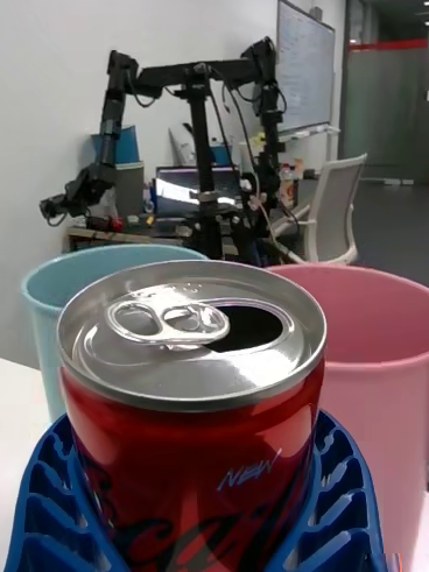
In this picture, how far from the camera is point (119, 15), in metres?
1.999 metres
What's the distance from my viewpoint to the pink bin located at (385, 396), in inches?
10.2 inches
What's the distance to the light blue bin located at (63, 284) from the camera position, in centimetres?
43.4 centimetres
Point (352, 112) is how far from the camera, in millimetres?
6532 millimetres
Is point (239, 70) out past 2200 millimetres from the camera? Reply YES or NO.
NO
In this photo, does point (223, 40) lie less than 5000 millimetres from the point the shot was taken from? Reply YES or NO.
YES
